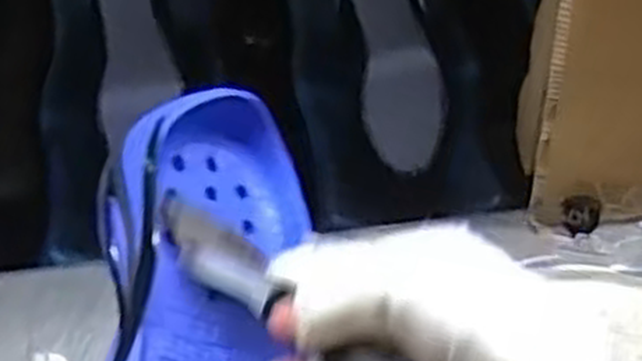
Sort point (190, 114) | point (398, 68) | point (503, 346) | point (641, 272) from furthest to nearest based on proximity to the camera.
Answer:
point (398, 68)
point (641, 272)
point (190, 114)
point (503, 346)

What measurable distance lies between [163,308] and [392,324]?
3.49 inches

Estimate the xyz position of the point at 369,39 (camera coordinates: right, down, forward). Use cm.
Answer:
(3.6, -10.6, 76.0)

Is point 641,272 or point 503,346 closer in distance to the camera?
point 503,346

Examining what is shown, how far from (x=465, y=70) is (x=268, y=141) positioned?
420 mm

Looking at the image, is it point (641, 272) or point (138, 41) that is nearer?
point (641, 272)

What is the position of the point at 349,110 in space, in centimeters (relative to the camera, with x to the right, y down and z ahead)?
(2.2, -5.3, 76.5)

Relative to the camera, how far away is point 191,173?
36.9 centimetres

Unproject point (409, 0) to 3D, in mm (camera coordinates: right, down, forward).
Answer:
(68, -138, 770)

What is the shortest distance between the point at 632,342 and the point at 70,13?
1.648ft

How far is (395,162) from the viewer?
2.469ft

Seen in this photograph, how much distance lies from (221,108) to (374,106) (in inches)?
15.26

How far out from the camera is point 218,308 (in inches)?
13.50

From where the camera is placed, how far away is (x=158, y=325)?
0.327 meters

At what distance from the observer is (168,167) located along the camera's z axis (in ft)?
1.188

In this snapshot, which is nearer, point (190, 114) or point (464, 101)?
point (190, 114)

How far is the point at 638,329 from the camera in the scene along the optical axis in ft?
1.894

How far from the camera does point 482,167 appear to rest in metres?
0.738

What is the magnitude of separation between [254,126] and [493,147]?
390 millimetres

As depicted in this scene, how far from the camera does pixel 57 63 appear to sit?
0.818 metres

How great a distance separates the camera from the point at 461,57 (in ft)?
2.566

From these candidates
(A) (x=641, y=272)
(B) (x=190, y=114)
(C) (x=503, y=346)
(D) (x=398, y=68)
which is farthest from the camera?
(D) (x=398, y=68)

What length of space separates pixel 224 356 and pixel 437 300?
0.093m
